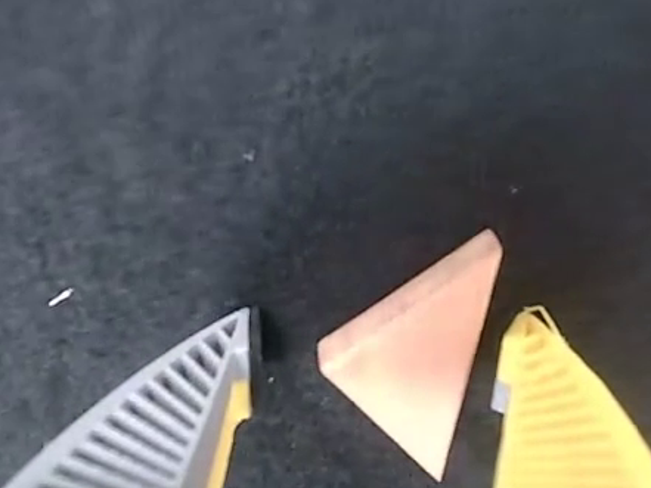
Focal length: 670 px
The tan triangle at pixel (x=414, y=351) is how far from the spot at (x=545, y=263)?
1.0 in.
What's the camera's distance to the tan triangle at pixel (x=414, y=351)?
4.4 in.
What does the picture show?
A peach-coloured triangular block lies on a dark surface between a grey gripper finger and a yellow one.
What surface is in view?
a dark, nearly black surface
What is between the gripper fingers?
a peach-coloured triangular block
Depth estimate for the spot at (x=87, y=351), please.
4.4 in.
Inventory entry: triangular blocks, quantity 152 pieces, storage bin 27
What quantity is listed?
152 pieces
